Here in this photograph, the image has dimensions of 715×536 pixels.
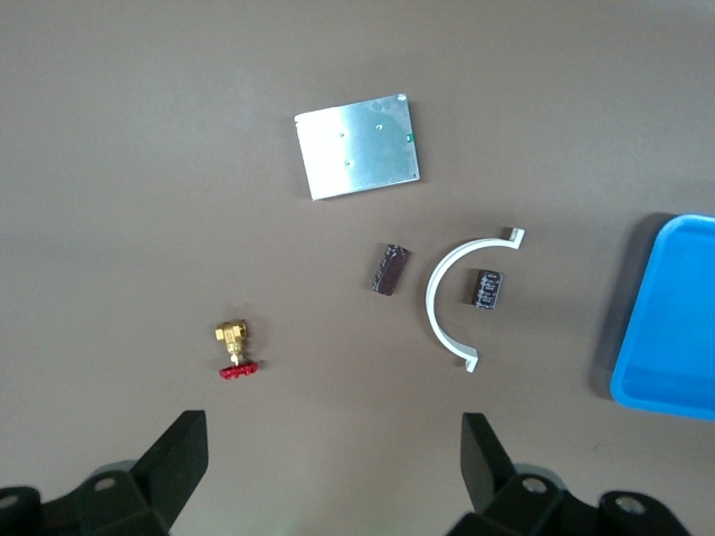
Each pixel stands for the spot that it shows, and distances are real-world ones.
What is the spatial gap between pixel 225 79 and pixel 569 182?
1.463ft

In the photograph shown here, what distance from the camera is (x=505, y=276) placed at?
573mm

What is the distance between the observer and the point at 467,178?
21.48 inches

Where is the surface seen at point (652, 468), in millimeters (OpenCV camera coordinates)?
(431, 289, 634)

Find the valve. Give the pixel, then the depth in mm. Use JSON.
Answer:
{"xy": [235, 350], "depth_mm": 586}

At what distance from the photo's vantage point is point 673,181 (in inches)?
21.21

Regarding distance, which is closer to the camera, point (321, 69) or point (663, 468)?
point (321, 69)

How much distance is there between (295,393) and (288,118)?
37.4 cm

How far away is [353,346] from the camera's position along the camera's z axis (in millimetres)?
602

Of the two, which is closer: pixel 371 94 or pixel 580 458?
pixel 371 94

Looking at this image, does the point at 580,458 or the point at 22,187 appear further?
the point at 580,458

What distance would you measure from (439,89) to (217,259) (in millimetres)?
357

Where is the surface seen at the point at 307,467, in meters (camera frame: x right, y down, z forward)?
(-0.080, 0.292, 0.647)

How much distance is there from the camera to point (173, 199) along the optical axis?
561 mm

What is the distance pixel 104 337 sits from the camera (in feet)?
1.99

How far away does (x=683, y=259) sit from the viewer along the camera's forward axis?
0.56 meters

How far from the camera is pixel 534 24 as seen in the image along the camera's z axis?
50.3 cm

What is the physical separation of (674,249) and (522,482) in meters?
0.59
